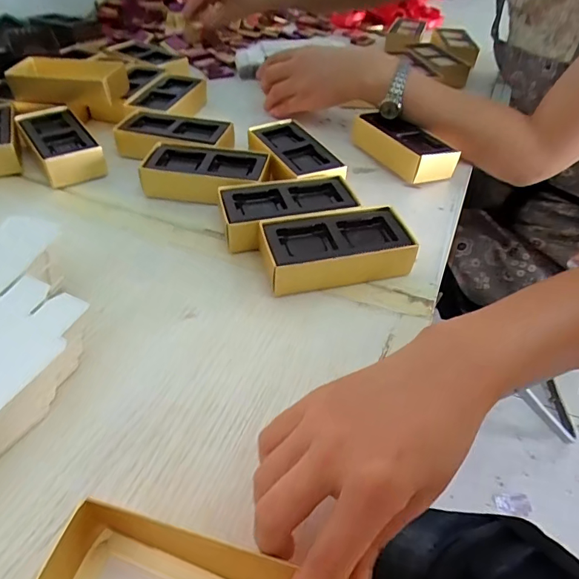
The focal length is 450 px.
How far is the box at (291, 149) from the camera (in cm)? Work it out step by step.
Edges: (247, 130), (346, 177)
True size ≈ 11.2 cm
Size in pixels = √((346 − 247)² + (177 − 130)²) = 110 px
Distance from the camera = focal length × true size / size in pixels = 450 × 11.2 / 110 = 45.8 cm
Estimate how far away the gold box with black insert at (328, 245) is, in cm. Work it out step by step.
Edges: (264, 260), (414, 238)
True size ≈ 12.3 cm
Size in pixels = √((414 − 264)² + (260 − 238)²) = 152 px
Distance from the camera = focal length × true size / size in pixels = 450 × 12.3 / 152 = 36.4 cm
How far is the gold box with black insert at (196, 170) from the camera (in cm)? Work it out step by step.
Edges: (139, 167), (266, 180)
True size ≈ 12.5 cm
Size in pixels = √((266 − 139)² + (180 − 167)²) = 128 px
Distance from the camera = focal length × true size / size in pixels = 450 × 12.5 / 128 = 43.9 cm
